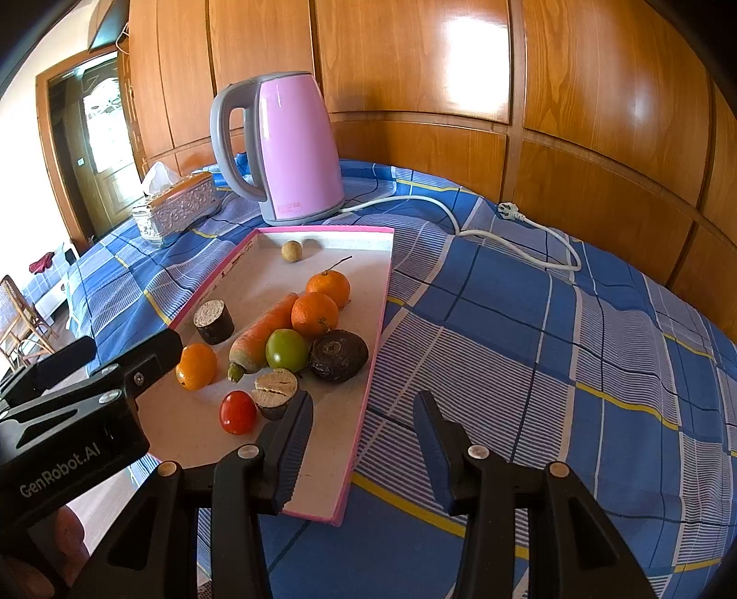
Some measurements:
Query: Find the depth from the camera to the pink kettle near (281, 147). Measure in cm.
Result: 31.9
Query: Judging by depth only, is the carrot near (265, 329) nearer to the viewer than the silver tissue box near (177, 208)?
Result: Yes
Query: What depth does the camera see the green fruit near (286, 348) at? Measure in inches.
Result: 7.5
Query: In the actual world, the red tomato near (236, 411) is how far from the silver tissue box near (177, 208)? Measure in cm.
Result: 46.3
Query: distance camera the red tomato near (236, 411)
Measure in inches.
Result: 6.4
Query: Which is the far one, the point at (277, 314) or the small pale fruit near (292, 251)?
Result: small pale fruit near (292, 251)
